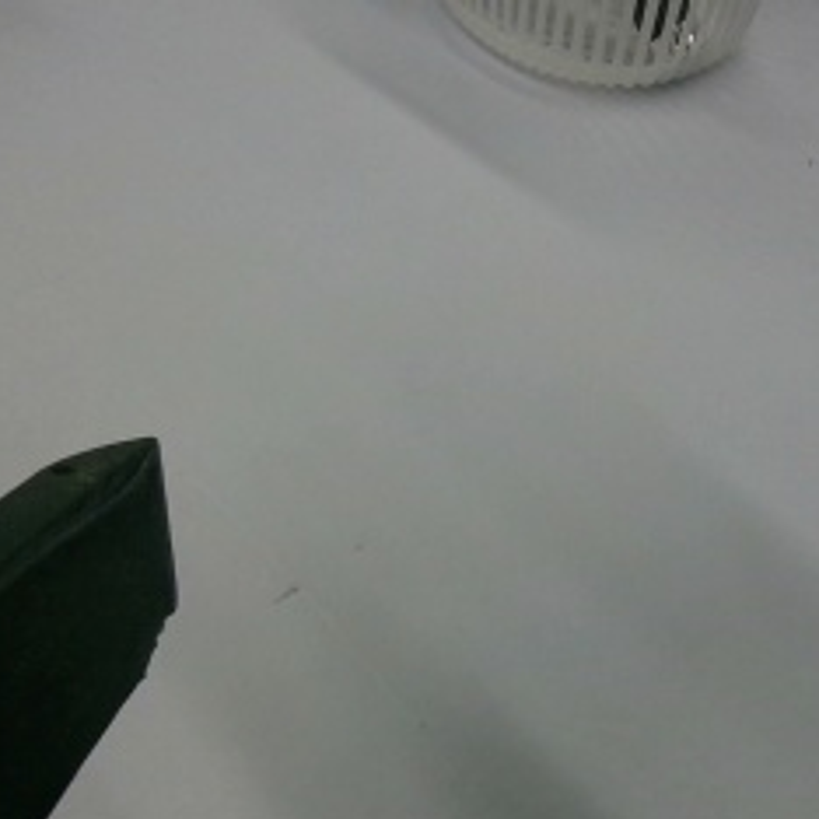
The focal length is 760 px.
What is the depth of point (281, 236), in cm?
23.2
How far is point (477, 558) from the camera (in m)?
0.18
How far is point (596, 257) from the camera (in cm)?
22.9
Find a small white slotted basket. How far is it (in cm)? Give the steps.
Pixel: (596, 43)
Edge pixels: (484, 43), (736, 43)
Size in pixels = 736 − 484 = 252 px
Real size ≈ 9.0 cm
Distance = focal length × real size / size in pixels = 760 × 9.0 / 252 = 27.1 cm
